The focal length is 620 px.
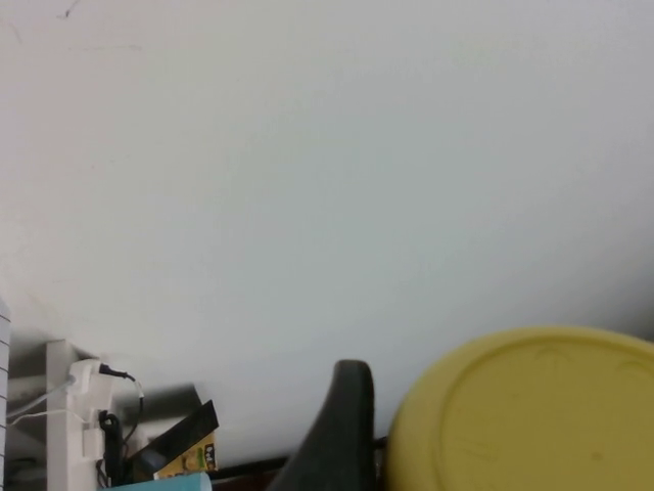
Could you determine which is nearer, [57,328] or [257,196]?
[257,196]

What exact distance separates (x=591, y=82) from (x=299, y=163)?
15.88 inches

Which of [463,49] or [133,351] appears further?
[133,351]

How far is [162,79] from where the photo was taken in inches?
26.23

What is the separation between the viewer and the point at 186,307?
3.909 ft

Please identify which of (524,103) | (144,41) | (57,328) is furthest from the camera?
(57,328)

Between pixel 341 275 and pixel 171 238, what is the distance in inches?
14.23

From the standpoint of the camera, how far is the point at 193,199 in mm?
872

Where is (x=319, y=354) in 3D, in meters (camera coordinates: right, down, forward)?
(-0.027, 0.257, 1.572)

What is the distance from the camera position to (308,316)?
134.0 cm

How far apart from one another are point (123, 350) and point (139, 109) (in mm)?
769

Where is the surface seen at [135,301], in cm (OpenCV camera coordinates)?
(-35.2, 8.7, 113.0)

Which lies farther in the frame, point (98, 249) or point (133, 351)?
point (133, 351)

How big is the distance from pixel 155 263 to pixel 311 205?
0.28 m

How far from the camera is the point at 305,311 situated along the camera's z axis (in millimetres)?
1313

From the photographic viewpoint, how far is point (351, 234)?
1.05m

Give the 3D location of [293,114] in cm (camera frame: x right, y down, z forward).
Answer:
(-4.4, -16.9, 75.5)

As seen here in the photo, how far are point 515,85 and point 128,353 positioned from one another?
0.97 m

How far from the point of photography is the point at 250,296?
1.20 metres

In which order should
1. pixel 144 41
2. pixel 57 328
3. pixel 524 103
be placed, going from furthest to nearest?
pixel 57 328, pixel 524 103, pixel 144 41

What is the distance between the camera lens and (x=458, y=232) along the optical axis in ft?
3.70

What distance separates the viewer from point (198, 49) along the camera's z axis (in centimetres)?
64.4

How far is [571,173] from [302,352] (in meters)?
0.78
